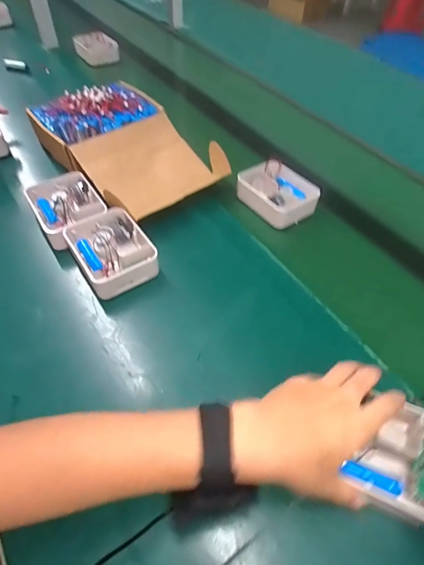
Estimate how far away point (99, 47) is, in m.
1.004
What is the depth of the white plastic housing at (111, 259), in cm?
52.0
